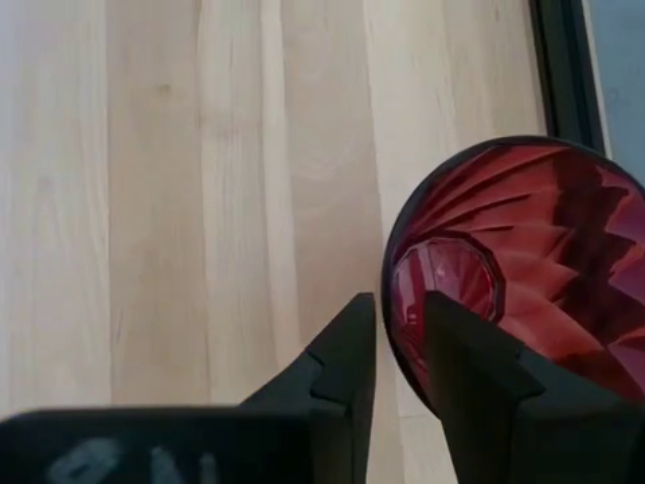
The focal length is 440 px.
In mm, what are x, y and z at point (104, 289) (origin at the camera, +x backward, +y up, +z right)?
(-229, -24, -109)

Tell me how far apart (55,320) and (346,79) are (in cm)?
19.4

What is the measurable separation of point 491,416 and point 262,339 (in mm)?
170

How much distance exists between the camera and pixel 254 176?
235mm

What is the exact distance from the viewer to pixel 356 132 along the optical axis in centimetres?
23.7

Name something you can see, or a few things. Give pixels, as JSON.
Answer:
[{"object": "cup", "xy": [540, 269]}]

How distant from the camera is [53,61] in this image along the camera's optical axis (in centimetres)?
24.4

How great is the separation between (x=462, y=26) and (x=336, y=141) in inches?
4.01

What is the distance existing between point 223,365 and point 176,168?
104mm

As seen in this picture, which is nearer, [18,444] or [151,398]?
[18,444]

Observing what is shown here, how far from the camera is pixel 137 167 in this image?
236mm

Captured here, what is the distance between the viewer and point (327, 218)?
23.1 centimetres

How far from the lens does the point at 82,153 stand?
238 mm

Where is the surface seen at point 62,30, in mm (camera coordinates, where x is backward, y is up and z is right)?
(-246, 114, -139)

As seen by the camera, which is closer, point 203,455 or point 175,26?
point 203,455

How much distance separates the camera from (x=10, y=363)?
8.86 inches

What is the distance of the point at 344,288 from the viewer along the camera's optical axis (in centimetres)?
22.7

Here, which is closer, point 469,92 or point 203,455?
point 203,455
